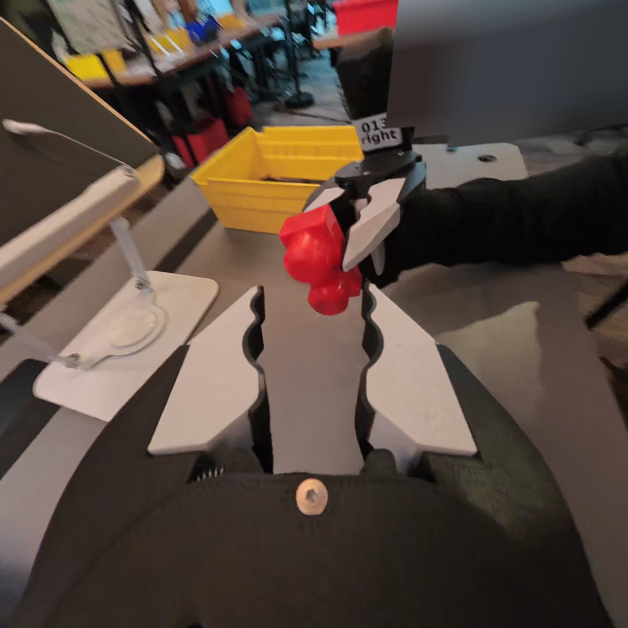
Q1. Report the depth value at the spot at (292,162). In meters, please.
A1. Estimated at 0.555 meters.

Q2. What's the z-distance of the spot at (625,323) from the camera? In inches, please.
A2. I'd say 41.0 inches.

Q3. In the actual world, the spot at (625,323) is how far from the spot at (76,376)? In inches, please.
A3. roughly 66.5 inches

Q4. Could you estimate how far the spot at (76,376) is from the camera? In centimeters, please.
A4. Maybe 33.6 centimeters.

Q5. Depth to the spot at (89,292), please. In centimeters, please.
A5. It's roughly 44.1 centimeters from the lens.

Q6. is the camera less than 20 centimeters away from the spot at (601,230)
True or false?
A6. false

